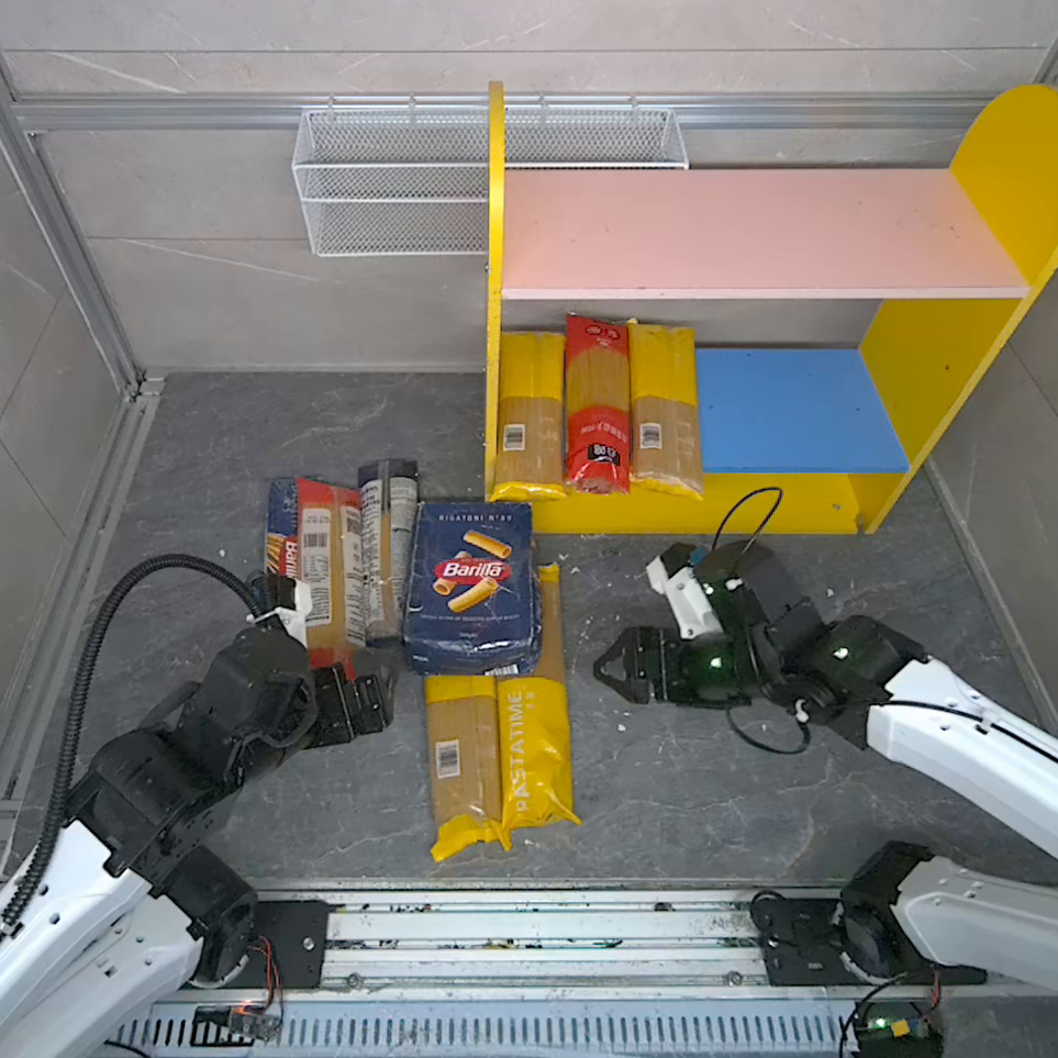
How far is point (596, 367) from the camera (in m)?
0.990
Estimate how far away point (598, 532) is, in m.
1.050
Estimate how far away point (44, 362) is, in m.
1.024
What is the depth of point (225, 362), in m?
1.255
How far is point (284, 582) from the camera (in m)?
0.685
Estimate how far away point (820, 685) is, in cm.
56.8
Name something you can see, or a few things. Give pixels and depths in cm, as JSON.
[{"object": "yellow spaghetti pack top", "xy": [531, 370], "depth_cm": 99.7}, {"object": "aluminium base rail", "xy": [284, 970], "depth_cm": 73.4}]
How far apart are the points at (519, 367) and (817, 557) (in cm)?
45.3
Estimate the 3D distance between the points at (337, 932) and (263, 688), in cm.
36.8
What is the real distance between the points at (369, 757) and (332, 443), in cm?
45.1
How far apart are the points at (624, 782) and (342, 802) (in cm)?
29.8
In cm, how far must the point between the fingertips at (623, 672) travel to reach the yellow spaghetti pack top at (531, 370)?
38.4
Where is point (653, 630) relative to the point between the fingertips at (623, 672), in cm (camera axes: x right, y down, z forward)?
1.1, -6.3, -8.5
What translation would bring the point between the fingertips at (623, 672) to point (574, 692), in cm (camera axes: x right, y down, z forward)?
-3.6, 5.5, 11.1
